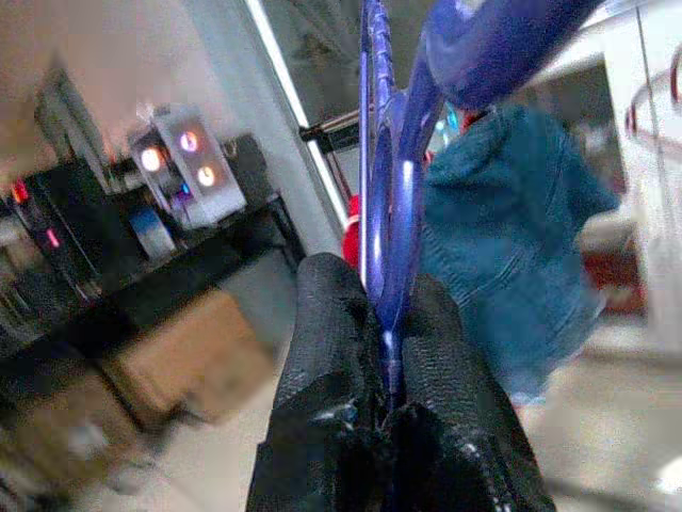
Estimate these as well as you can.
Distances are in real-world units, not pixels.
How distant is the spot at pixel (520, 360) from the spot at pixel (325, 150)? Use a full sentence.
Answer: The estimated distance from the spot at pixel (520, 360) to the spot at pixel (325, 150) is 44 cm.
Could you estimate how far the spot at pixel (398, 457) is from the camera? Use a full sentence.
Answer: As far as I can tell, the spot at pixel (398, 457) is 6 cm from the camera.
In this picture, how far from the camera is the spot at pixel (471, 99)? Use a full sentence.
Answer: Measured from the camera, the spot at pixel (471, 99) is 7 cm away.
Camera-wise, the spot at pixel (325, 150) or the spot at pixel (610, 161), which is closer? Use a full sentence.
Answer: Of the spot at pixel (325, 150) and the spot at pixel (610, 161), the one in front from the camera's view is the spot at pixel (325, 150).
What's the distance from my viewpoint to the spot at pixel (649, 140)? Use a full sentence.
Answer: Measured from the camera, the spot at pixel (649, 140) is 86 cm away.
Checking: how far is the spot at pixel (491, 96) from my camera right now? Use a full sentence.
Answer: From the viewpoint of this photo, the spot at pixel (491, 96) is 6 cm away.
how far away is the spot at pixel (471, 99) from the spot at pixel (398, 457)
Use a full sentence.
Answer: The spot at pixel (398, 457) and the spot at pixel (471, 99) are 5 cm apart.
